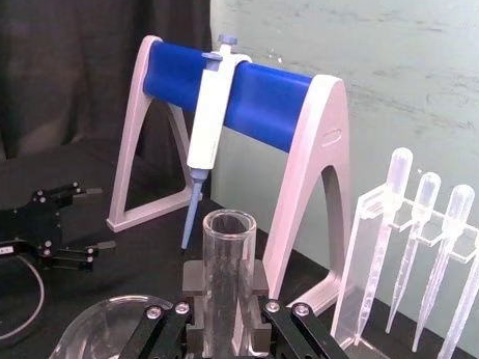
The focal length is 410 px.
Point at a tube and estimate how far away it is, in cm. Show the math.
Pixel: (228, 256)
Opposite edges: (205, 284), (252, 284)
Span in pixels = 252 - 205 = 47 px
Physical span ≈ 1.6 cm
Distance from the camera = focal length × physical span / span in pixels = 410 × 1.6 / 47 = 14.0 cm
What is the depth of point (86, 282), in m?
0.513
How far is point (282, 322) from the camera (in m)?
0.133
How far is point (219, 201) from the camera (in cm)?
116.7
